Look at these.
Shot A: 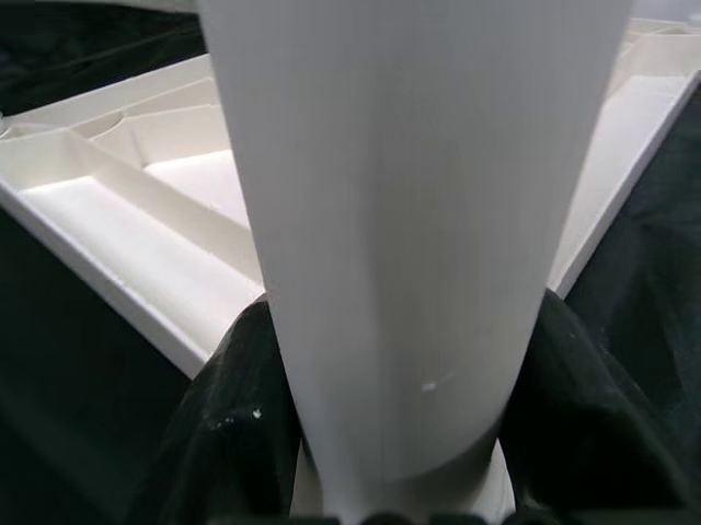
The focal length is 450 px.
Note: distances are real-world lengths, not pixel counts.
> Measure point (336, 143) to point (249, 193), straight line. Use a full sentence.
The real-world distance between point (336, 143) and point (249, 193) is approximately 0.014 m.
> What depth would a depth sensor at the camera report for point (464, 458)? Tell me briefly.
In camera coordinates, point (464, 458) has a depth of 0.063 m.
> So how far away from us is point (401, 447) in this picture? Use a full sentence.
From where the picture was taken, point (401, 447) is about 0.060 m away.
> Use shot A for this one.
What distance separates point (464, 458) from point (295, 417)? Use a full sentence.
The real-world distance between point (464, 458) and point (295, 417) is approximately 0.025 m.
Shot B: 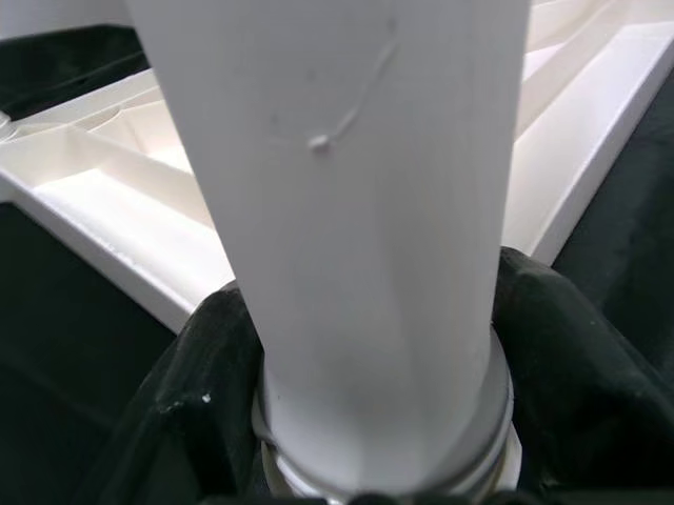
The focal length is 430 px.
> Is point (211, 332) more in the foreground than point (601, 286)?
Yes.
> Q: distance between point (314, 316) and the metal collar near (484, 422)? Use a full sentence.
Measured point to point, point (314, 316) and the metal collar near (484, 422) are 0.031 m apart.
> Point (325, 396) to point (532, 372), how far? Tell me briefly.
The straight-line distance between point (325, 396) and point (532, 372) is 0.030 m.
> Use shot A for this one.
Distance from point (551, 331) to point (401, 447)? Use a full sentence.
Measured in 3D, the distance from point (401, 447) to point (551, 331) is 0.026 m.
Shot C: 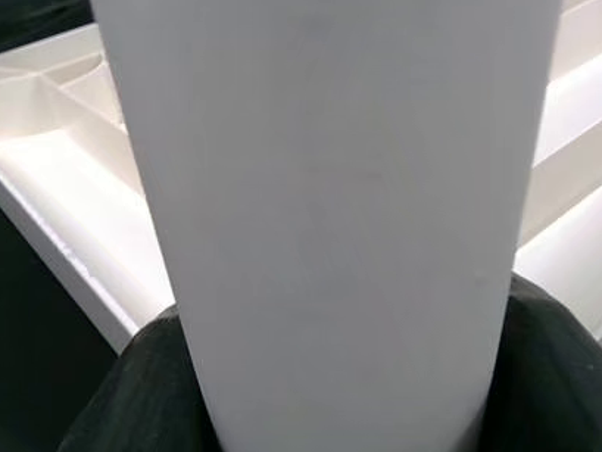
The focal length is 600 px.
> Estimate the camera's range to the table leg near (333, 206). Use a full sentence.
The range from the camera to the table leg near (333, 206) is 0.053 m.
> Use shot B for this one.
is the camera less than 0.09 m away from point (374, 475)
Yes.
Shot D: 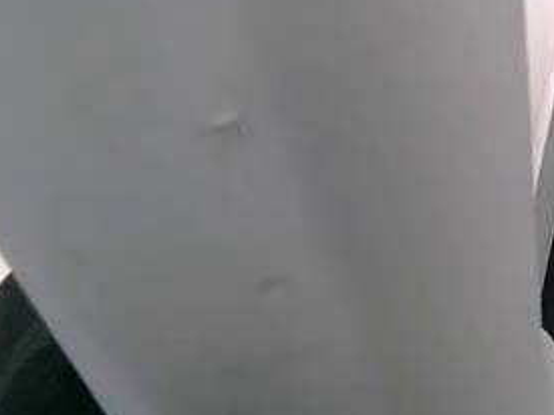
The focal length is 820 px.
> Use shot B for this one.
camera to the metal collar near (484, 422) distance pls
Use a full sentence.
The camera sees the metal collar near (484, 422) at a depth of 0.064 m.
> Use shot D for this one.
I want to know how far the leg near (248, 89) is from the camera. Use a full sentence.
The camera sees the leg near (248, 89) at a depth of 0.059 m.
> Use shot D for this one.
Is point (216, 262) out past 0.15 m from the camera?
No.
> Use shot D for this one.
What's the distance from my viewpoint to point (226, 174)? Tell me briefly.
Looking through the camera, point (226, 174) is about 0.063 m away.
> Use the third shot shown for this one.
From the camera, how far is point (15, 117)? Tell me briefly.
The range from the camera to point (15, 117) is 0.307 m.
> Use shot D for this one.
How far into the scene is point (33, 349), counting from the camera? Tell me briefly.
In camera coordinates, point (33, 349) has a depth of 0.069 m.
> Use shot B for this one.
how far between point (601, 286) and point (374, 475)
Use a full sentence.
The actual distance between point (601, 286) and point (374, 475) is close to 0.135 m.
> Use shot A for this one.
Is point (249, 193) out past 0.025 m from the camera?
Yes.
